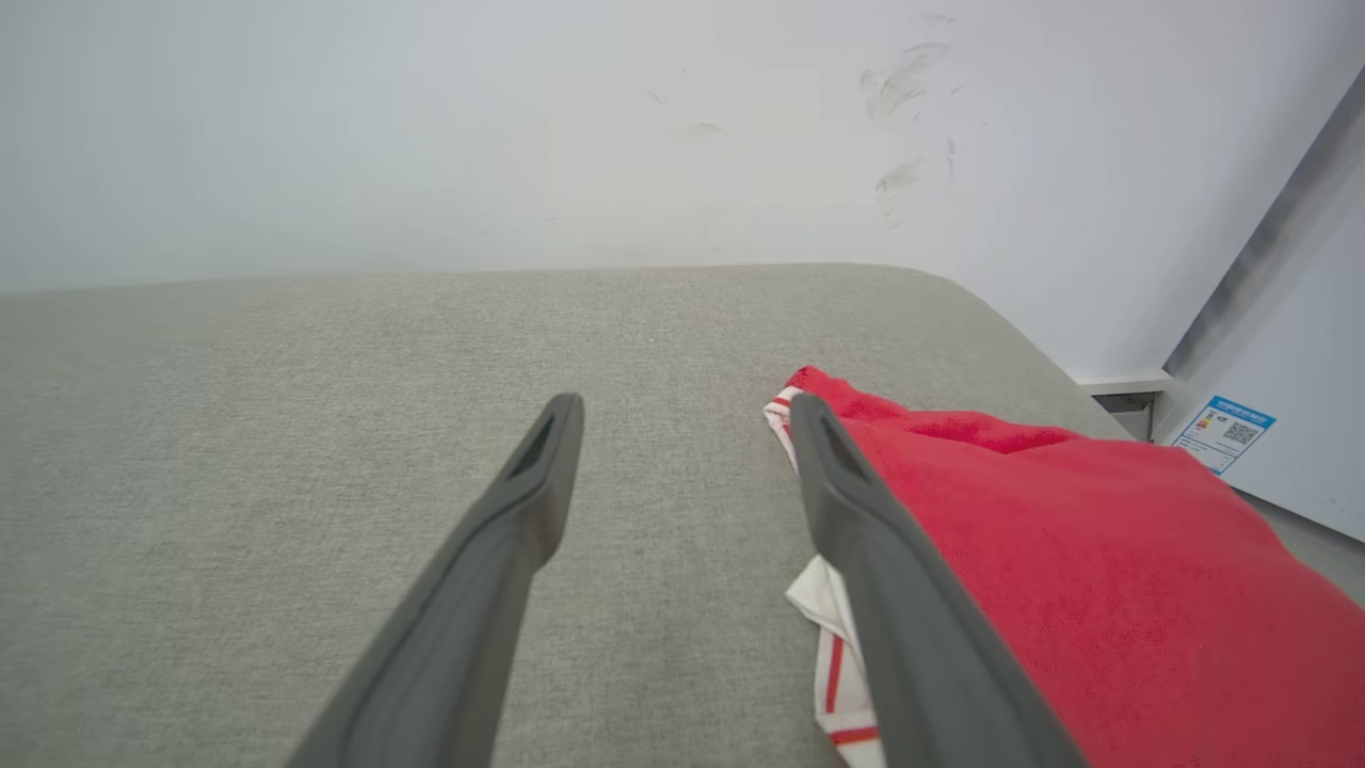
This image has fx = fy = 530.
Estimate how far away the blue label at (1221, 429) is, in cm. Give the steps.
True span ≈ 8.7 cm
Edges: (1200, 410), (1245, 451)
Apparent span = sqrt((1245 - 1200)^2 + (451 - 410)^2) = 61 px
Depth = focal length * true span / apparent span = 530 * 8.7 / 61 = 75.6 cm
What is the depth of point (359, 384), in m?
0.27
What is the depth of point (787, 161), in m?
0.53
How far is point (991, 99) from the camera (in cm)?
51.2
